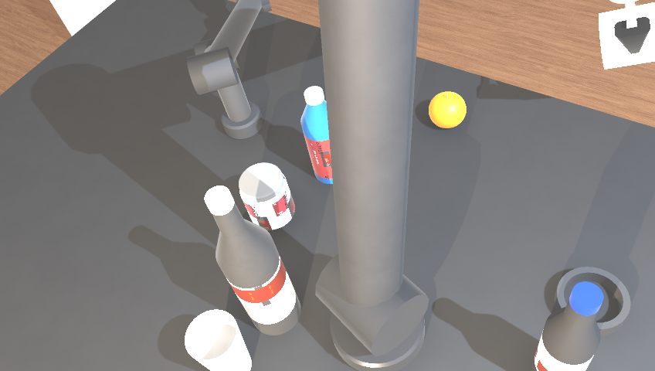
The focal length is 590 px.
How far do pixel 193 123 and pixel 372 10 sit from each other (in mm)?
822

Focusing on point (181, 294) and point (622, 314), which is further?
point (181, 294)

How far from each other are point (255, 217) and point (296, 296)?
15.9 centimetres

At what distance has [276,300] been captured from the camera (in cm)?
81.1

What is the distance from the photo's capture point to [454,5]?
106.22 inches

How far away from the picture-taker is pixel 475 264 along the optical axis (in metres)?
0.902

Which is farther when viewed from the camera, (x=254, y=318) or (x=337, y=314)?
(x=254, y=318)

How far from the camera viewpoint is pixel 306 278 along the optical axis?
93.4cm

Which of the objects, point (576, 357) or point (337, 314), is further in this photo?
point (337, 314)

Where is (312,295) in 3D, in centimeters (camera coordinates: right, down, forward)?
(-2.3, 16.9, 91.4)

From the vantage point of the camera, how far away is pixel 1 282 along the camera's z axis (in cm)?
102.2

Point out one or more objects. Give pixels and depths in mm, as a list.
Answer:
- bottle (317, 133): 936 mm
- cup (215, 341): 844 mm

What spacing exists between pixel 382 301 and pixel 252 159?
0.476 m

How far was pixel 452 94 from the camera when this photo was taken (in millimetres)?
1042

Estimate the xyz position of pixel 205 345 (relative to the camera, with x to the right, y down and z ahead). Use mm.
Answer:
(-170, 222, 826)

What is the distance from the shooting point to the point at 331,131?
0.539 meters

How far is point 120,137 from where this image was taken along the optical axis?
1.196m

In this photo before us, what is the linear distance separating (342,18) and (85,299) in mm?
745
